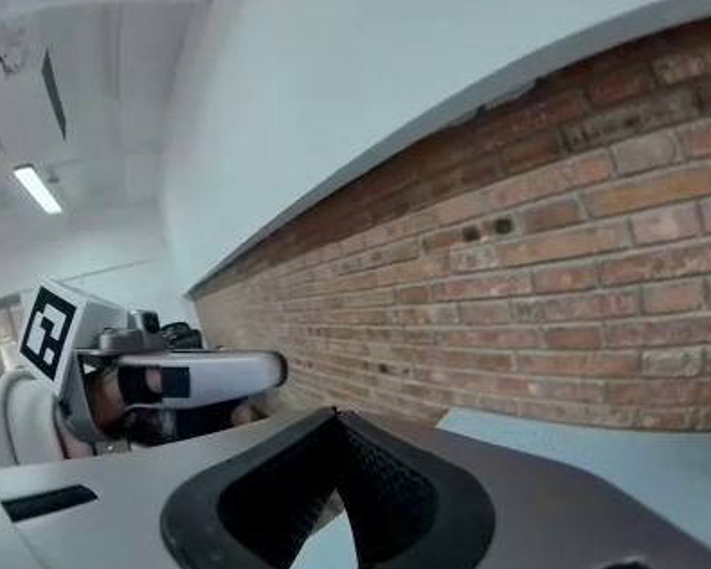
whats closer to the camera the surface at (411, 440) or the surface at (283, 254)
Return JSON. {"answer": "surface at (411, 440)"}
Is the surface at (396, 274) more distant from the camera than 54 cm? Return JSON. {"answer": true}
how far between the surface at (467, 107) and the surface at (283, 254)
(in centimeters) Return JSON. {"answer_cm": 94.8}
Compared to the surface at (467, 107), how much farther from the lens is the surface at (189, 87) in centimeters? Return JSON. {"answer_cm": 89.8}
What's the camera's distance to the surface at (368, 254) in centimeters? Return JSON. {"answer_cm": 79.5}
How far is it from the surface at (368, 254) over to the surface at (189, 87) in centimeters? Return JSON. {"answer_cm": 166.9}
